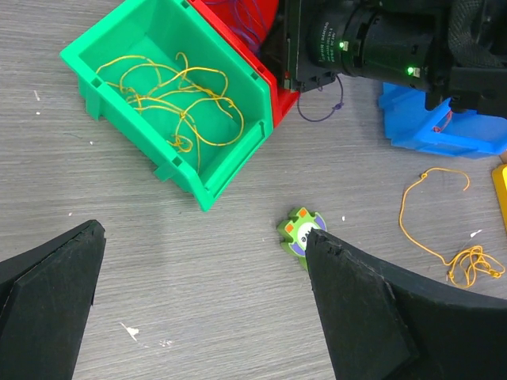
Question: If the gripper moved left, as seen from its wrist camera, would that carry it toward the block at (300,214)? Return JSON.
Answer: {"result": "no"}

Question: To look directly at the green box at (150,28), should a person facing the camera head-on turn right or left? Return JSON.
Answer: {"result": "right"}

